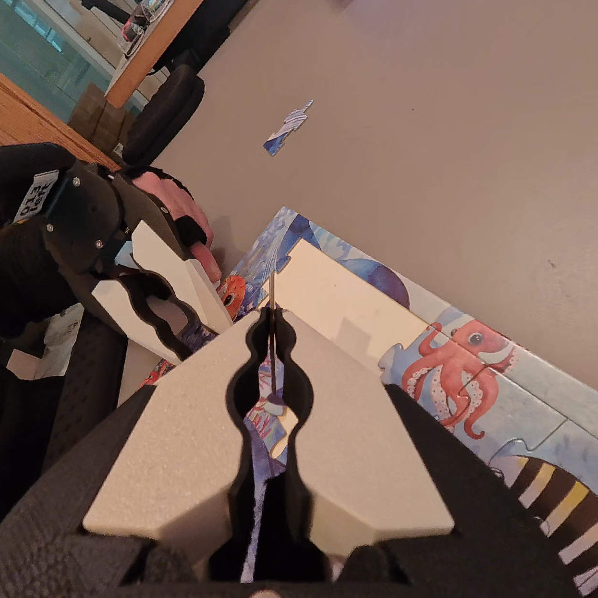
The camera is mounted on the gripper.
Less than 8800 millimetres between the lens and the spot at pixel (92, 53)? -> yes
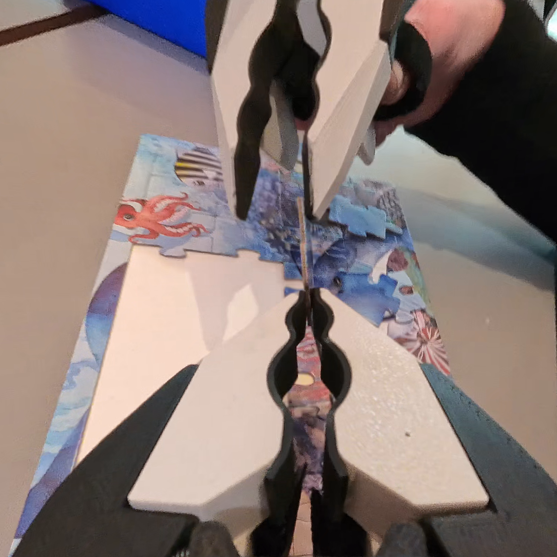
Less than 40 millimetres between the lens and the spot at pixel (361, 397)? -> no
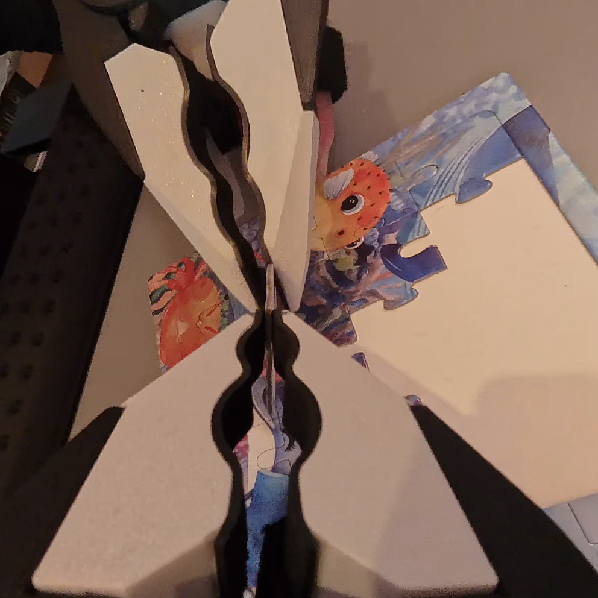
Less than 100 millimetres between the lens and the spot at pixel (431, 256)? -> no
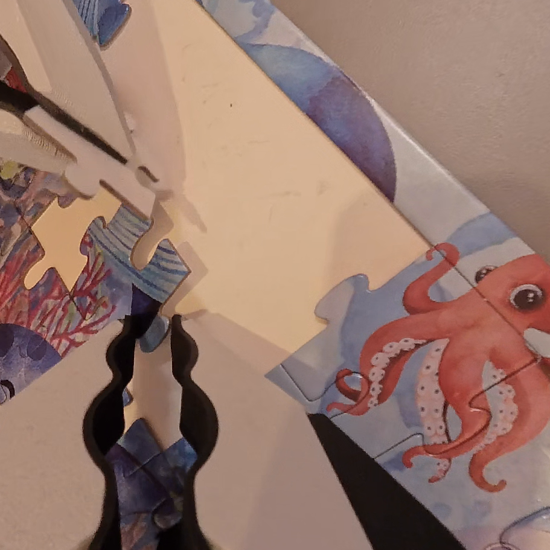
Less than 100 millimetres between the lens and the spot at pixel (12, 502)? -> yes
